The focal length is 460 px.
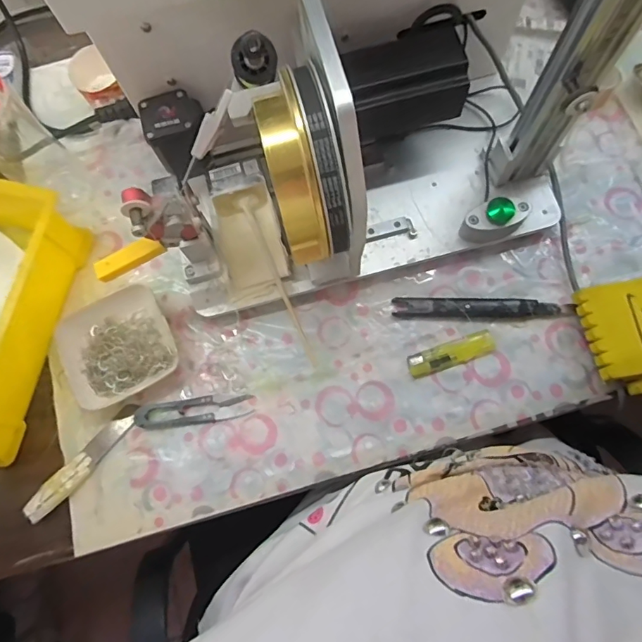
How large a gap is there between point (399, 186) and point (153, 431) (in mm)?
317

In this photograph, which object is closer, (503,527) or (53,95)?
(503,527)

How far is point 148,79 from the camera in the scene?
0.366 m

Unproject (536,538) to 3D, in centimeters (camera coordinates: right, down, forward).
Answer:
(10.6, 10.7, 22.5)

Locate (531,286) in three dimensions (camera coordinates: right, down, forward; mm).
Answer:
(195, -32, 424)

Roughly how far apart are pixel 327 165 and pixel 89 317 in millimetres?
292

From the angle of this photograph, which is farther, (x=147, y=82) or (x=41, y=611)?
(x=41, y=611)

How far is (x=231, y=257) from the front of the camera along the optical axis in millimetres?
422

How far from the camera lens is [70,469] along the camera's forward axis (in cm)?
39.8

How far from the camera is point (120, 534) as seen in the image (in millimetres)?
387

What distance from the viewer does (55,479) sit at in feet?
1.303

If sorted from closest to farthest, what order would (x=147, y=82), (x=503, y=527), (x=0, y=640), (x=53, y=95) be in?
1. (x=503, y=527)
2. (x=147, y=82)
3. (x=53, y=95)
4. (x=0, y=640)

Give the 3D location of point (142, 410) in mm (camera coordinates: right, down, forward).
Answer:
(-157, 79, 405)

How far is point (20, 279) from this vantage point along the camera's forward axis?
0.381 meters

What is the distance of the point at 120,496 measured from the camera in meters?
0.395

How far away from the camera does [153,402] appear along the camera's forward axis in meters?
0.409

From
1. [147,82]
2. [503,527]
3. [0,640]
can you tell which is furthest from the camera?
[0,640]

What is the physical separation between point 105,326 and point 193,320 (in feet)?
0.273

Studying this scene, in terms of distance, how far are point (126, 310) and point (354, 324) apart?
0.707 ft

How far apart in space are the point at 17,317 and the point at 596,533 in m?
0.446

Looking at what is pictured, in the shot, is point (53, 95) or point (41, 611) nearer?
point (53, 95)

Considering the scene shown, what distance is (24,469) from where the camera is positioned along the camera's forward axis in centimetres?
41.0

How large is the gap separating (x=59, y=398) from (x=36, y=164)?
0.253 meters
